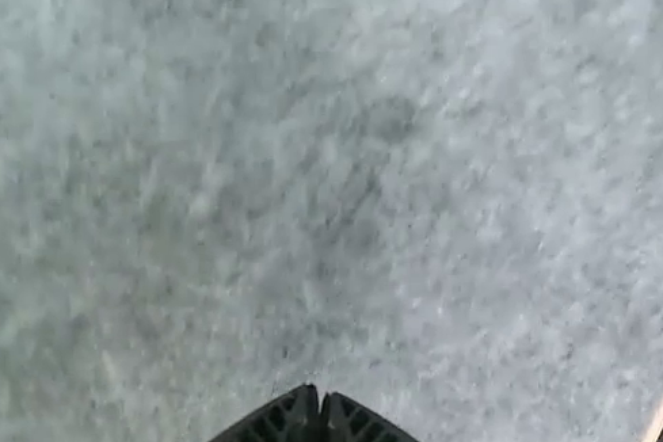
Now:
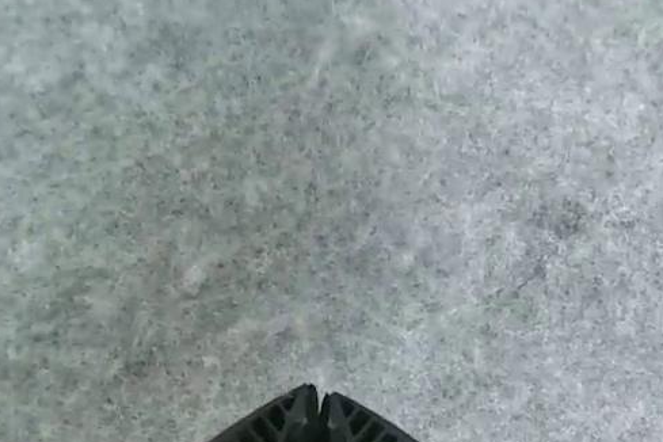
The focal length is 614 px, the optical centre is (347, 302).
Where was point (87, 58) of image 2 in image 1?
out of view
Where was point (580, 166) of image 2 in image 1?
[400, 53]
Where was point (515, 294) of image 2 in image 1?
[350, 221]
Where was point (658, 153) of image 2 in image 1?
[492, 20]
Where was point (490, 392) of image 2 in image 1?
[340, 340]
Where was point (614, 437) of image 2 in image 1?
[496, 361]
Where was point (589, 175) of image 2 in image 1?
[412, 62]
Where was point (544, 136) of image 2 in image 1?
[349, 25]
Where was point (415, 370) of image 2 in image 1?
[246, 332]
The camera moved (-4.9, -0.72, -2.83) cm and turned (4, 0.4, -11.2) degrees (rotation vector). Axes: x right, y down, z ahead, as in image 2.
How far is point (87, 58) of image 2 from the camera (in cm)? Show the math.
Same point in image 1: out of view, so can't triangulate
Depth: about 17.3 cm
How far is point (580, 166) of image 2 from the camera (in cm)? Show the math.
Same point in image 1: (400, 53)
Lens distortion: small
Without the rotation = (400, 53) rotated by (-4, -0.4, 11.2) degrees = (437, 116)
Disparity in x = 437 - 580 = -143 px
Pixels from centre = 437 - 347 = 90 px
Depth = (focal length * move right - pixels from centre * move ahead) / disparity = (614 * (-4.9) - 90 * (-2.83)) / (-143) = (-3008.6 - (-254.7)) / (-143) = -2753.9 / (-143) = 19.3 cm
